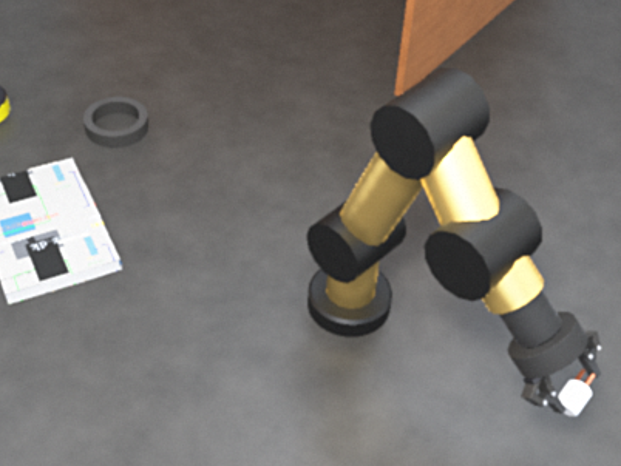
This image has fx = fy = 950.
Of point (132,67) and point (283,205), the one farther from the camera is point (132,67).
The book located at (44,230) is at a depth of 1.35 m.
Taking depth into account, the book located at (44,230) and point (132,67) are 0.43 m apart.
